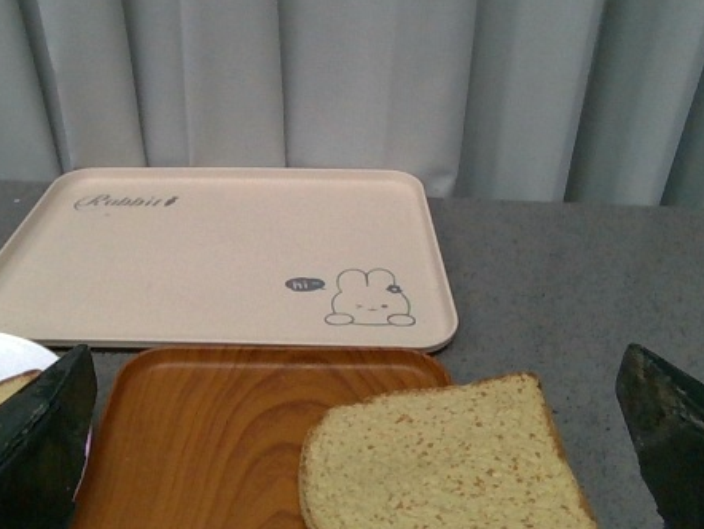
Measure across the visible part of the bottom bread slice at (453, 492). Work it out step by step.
Physical size ≈ 13.9 cm
Opposite edges: (303, 515), (572, 474)
Size in the image = √((572 - 303)² + (515 - 474)²) = 272 px
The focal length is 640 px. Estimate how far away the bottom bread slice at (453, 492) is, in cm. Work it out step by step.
Depth = focal length × physical size / size in the image = 640 × 13.9 / 272 = 32.7 cm
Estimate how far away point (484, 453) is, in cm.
33.9
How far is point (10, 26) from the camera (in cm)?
59.8
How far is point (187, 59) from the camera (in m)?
0.590
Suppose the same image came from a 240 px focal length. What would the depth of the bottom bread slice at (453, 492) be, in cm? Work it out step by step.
Depth = focal length × physical size / size in the image = 240 × 13.9 / 272 = 12.3 cm
